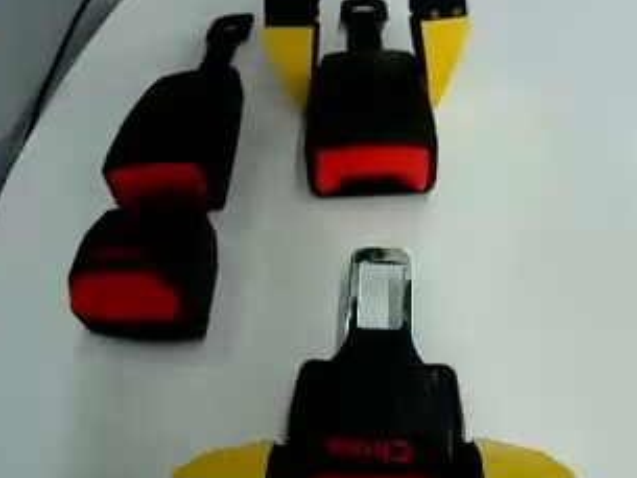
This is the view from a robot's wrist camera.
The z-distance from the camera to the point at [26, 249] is 18.9 cm.
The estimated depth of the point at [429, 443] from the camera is 10.8 cm.
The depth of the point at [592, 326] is 14.3 cm.
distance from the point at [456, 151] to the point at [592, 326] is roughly 9.9 cm
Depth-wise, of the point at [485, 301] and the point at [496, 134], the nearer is the point at [485, 301].
